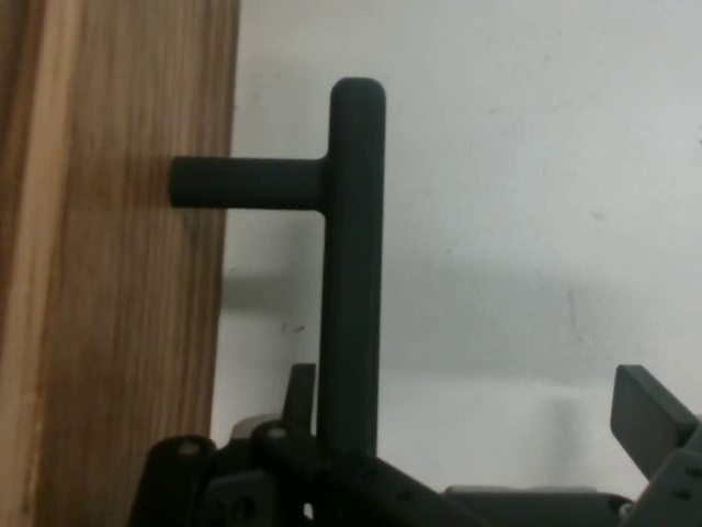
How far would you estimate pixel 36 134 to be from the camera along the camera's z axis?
0.128 meters

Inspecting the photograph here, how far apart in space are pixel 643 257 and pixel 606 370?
4.2cm

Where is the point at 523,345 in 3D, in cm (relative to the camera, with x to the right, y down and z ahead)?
(6.1, 2.9, 23.7)

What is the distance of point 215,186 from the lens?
0.604 feet

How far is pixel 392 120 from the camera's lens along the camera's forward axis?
0.840 feet

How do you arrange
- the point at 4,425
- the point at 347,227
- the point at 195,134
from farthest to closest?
the point at 195,134, the point at 347,227, the point at 4,425

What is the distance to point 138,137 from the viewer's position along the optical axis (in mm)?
168

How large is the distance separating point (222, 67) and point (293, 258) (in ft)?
0.247

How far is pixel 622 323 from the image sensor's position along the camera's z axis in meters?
0.234

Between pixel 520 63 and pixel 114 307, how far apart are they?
17.5 cm

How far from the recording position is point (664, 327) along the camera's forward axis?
232 millimetres

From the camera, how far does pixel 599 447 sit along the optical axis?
227 mm

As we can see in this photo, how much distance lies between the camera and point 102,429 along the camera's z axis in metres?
0.153

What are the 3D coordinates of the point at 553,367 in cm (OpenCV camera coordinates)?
(7.1, 3.7, 23.4)

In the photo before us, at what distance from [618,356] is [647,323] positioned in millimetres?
15

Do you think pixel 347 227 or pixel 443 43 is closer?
pixel 347 227

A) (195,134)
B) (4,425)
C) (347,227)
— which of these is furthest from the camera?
(195,134)

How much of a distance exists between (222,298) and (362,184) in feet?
0.354

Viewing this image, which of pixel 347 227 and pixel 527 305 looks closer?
pixel 347 227

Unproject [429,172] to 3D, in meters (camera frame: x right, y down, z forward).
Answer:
(0.029, -0.034, 0.251)

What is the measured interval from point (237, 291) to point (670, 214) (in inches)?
6.29

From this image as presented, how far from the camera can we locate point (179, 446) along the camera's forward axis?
0.121 meters
